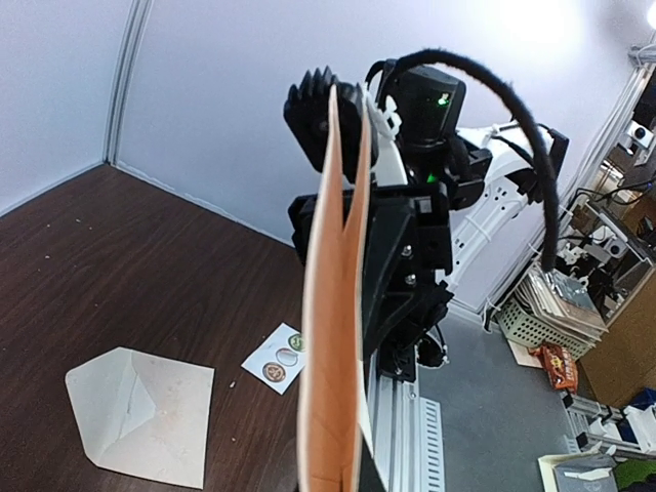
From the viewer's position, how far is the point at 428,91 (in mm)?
213

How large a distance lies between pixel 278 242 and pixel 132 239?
294 mm

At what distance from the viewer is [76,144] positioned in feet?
1.921

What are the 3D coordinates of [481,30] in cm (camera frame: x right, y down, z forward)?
(26.8, -41.9, 50.9)

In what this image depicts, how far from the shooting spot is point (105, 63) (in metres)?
0.553

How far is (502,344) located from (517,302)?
104mm

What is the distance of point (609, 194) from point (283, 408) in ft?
2.399

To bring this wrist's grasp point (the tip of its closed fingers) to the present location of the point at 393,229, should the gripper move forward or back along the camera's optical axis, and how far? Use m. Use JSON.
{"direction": "forward", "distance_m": 0.077}

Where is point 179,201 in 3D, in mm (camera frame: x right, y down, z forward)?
(-336, -117, 680)

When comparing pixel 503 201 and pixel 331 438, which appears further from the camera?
pixel 503 201

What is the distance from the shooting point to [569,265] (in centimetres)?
109.6

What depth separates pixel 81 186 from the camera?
57.7cm

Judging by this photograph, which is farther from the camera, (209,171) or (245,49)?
(209,171)

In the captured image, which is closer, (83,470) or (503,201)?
(83,470)

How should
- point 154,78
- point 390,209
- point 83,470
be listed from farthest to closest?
point 154,78 > point 83,470 > point 390,209

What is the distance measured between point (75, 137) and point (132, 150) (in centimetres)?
16.4

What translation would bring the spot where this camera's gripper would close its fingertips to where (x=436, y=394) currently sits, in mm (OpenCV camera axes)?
(162, 175, 431)

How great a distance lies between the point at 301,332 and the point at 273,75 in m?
0.487

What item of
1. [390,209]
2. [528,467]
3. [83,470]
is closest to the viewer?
[390,209]

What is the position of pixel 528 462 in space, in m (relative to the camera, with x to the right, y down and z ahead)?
(0.327, 0.353, 0.456)

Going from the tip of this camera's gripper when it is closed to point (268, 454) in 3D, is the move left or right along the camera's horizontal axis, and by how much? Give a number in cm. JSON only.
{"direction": "left", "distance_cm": 8.0}

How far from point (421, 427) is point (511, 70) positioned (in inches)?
25.36

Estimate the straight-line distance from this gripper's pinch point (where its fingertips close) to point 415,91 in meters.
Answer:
0.212

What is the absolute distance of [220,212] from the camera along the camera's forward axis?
74.8 centimetres

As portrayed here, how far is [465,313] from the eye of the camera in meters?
0.771

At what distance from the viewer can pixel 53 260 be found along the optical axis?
411mm

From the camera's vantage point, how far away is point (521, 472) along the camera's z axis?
43.6cm
